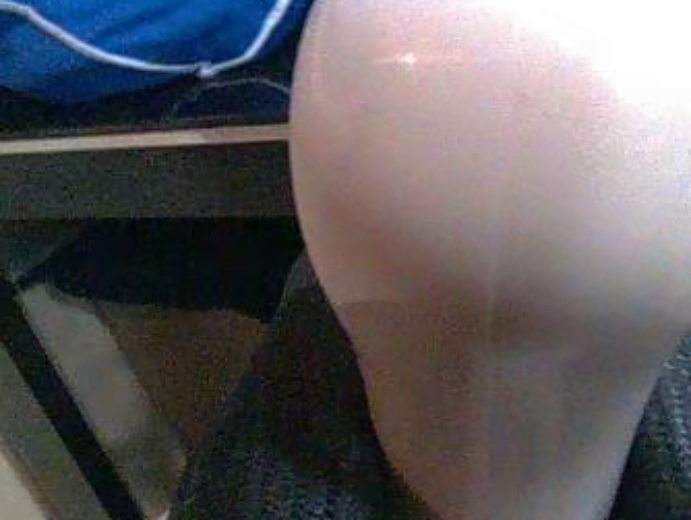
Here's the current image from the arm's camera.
<question>which is deeper the spot at (118, 146) or the spot at (472, 471)</question>
<answer>The spot at (118, 146).</answer>
<question>Okay, how far behind the spot at (276, 465) does the spot at (3, 452) sit? No need to be exact.</question>
<answer>0.86 metres.</answer>
<question>Estimate the distance between the camera and the spot at (247, 431). No need to be exact.</question>
<answer>0.07 metres.</answer>
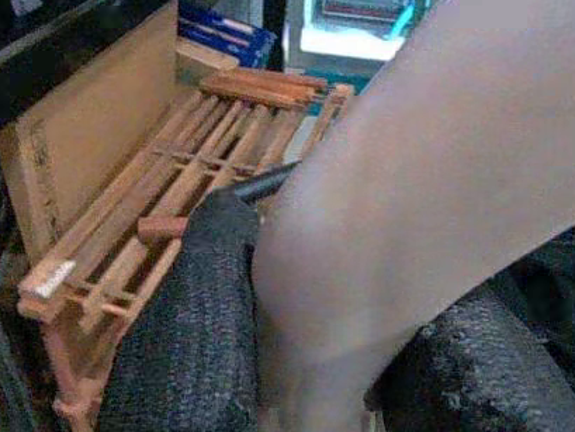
<question>Okay, how far behind the spot at (131, 358) does the spot at (346, 428) sit? No need to be exact.</question>
<answer>0.02 metres.</answer>
<question>Estimate the distance between the camera and the spot at (336, 380). No need to be exact.</question>
<answer>0.07 metres.</answer>
